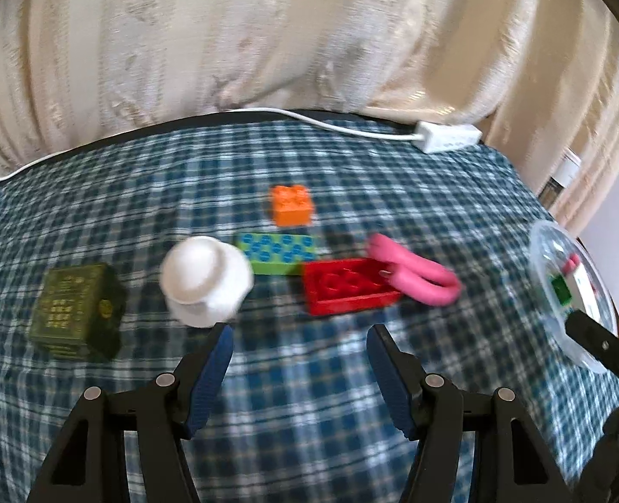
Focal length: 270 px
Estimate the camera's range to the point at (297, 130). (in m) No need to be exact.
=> Around 0.35 m
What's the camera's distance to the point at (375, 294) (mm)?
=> Around 178 mm
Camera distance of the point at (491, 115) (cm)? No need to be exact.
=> Around 43 cm
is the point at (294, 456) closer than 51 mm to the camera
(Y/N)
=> N
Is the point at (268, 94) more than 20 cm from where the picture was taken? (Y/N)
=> Y
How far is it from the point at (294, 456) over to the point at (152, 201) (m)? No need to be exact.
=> Around 0.25 m
